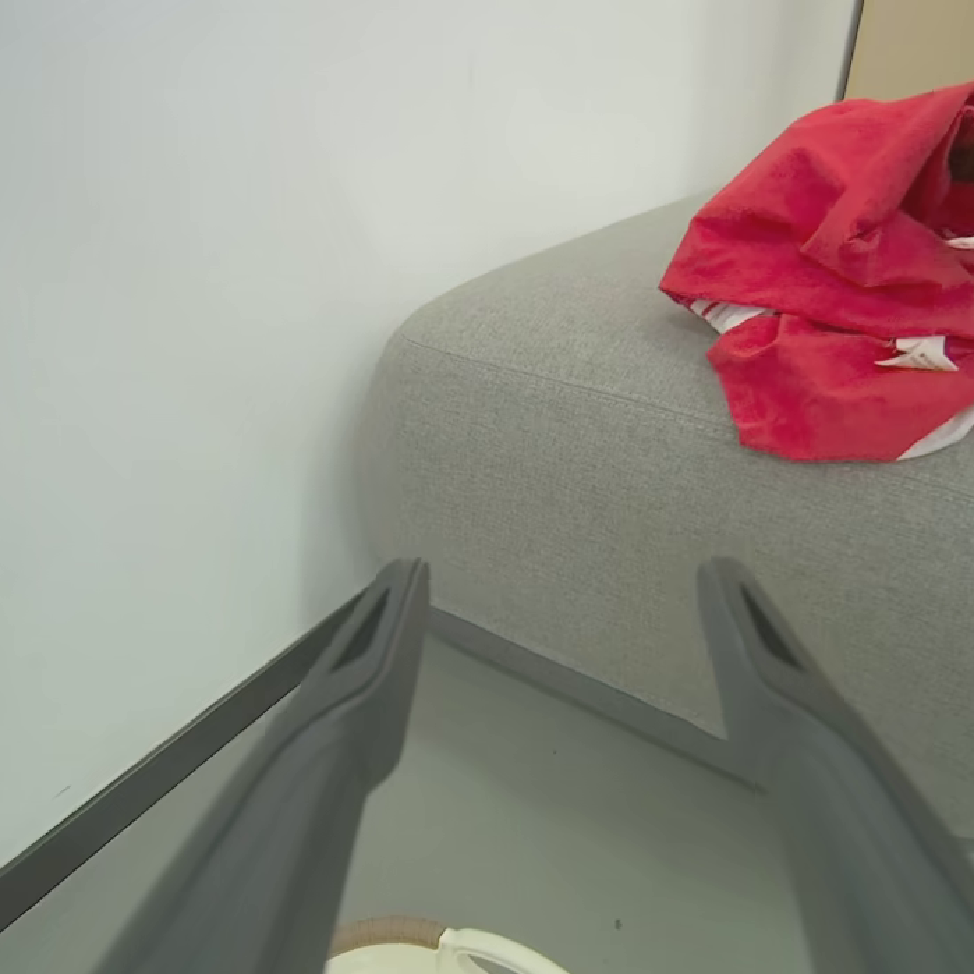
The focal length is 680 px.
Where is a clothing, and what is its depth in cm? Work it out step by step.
Pixel: (842, 305)
Edges: (803, 116), (904, 459)
Span in the image = √((904 - 803)² + (459 - 116)²) = 358 px
True span ≈ 18.4 cm
Depth = focal length · true span / span in the image = 680 · 18.4 / 358 = 34.9 cm
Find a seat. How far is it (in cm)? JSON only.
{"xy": [590, 420], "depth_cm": 42.0}
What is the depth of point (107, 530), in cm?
42.4
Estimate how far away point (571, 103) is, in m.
0.696
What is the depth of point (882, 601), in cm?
35.5
